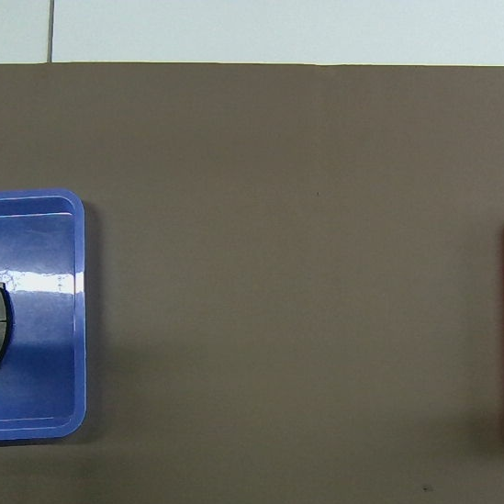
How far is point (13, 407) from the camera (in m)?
0.84
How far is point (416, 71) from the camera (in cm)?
89.8
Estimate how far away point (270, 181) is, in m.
0.88
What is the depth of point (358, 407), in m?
0.85
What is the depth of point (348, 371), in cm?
84.9
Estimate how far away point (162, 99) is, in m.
0.89
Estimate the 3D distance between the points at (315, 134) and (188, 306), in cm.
30.1
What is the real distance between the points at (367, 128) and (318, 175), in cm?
9.8
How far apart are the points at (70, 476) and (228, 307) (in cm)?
30.7
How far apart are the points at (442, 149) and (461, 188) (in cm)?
6.2
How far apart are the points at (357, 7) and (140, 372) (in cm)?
60.9
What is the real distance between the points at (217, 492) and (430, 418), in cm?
30.1
